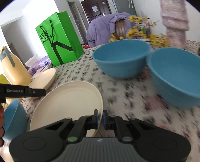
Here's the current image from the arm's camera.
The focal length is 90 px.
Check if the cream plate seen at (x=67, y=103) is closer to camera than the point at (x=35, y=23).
Yep
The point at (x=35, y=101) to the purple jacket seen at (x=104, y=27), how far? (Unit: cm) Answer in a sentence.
Measured point to point, the point at (x=35, y=101) and the purple jacket seen at (x=104, y=27) are 97.4cm apart.
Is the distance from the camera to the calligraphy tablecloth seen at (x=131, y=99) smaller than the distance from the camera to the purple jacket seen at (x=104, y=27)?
Yep
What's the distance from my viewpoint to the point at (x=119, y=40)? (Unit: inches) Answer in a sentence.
From where the picture was taken, the point at (x=119, y=40) is about 10.3in away.
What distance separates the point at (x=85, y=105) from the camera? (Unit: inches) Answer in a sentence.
The distance between the lens and the point at (x=85, y=105) is 7.2in.
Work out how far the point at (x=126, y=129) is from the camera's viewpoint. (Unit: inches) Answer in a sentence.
In this image, the depth of the point at (x=126, y=129) is roughly 2.7in.
